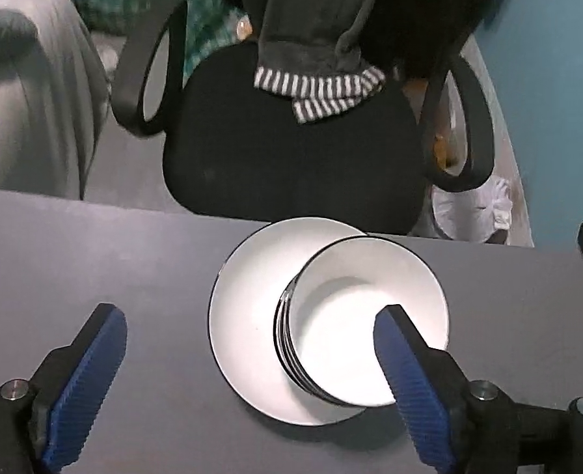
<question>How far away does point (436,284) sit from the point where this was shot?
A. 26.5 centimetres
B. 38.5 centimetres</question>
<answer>A</answer>
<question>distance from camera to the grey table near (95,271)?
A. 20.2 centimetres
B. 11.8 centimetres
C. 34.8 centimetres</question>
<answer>C</answer>
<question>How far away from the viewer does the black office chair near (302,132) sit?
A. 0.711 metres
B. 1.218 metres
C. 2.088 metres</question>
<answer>A</answer>
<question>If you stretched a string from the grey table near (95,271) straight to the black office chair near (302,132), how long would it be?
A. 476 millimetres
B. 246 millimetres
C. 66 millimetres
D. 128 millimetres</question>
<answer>A</answer>
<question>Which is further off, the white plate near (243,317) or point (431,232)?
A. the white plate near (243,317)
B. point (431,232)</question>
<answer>B</answer>
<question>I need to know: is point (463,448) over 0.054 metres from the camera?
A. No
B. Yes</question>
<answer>B</answer>
